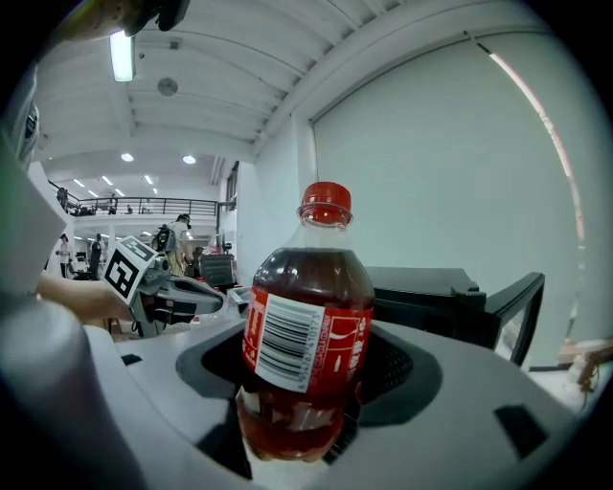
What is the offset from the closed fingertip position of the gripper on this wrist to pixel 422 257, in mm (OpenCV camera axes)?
(642, 13, 563)

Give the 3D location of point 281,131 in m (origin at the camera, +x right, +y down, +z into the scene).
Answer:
(-0.307, -1.351, 1.432)

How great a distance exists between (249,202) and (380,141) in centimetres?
199.5

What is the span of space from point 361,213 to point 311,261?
3.282 feet

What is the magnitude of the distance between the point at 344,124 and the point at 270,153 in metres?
1.005

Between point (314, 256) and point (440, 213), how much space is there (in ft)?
2.866

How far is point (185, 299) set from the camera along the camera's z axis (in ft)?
0.562

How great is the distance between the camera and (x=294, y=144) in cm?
122.5

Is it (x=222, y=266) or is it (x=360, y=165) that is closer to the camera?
(x=360, y=165)

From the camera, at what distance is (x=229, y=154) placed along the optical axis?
5.672ft

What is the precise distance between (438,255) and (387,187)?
49.9 cm

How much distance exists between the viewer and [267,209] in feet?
5.458

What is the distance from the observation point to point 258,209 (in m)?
1.904

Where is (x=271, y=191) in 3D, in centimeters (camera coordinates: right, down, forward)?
(-40.9, -62.1, 157.7)

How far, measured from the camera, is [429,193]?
0.617 m

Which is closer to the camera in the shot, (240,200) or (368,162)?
(368,162)

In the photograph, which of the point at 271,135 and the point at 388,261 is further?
the point at 271,135

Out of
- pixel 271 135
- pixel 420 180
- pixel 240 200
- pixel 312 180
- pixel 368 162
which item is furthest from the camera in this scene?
pixel 240 200

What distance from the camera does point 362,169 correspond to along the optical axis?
0.932 meters

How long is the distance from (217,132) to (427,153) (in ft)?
7.912

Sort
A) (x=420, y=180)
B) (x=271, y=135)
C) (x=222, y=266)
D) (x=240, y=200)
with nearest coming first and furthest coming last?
(x=420, y=180) → (x=271, y=135) → (x=222, y=266) → (x=240, y=200)

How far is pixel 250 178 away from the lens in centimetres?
218.6

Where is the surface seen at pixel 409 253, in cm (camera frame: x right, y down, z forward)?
(58.5, 4.2, 72.7)

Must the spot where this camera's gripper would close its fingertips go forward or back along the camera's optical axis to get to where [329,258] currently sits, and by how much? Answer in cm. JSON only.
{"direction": "back", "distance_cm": 3.0}

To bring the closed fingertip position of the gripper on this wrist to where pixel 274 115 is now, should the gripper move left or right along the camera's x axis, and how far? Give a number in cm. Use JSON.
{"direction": "left", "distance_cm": 39.0}

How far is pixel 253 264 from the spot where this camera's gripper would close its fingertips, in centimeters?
217.5

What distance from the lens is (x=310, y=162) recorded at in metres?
1.272
